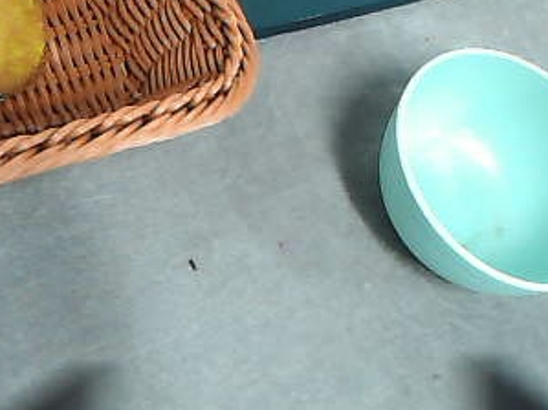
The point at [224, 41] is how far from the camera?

I'd say 0.337 metres.

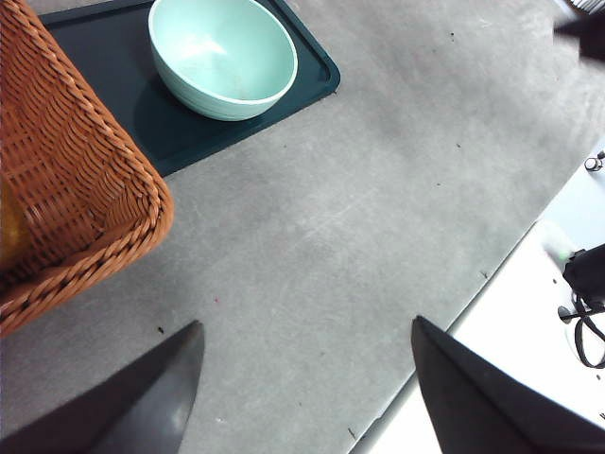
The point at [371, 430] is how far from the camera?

I'd say 0.330 metres.

